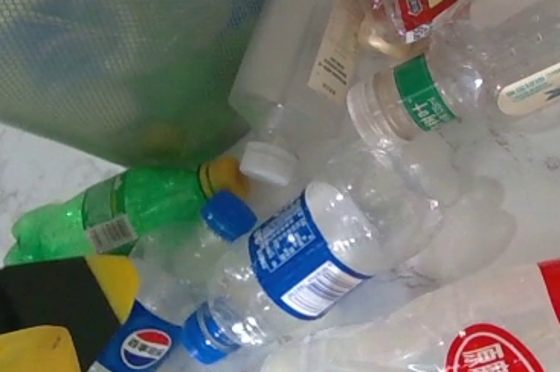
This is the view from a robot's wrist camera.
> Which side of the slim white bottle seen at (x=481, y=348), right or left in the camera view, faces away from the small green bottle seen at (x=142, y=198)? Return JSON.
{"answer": "right"}
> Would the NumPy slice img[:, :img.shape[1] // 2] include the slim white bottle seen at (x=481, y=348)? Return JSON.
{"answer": "no"}
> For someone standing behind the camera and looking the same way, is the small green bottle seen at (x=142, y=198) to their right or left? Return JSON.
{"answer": "left"}
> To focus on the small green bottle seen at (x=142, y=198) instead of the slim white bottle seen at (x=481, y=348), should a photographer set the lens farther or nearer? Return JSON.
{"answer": "farther"}
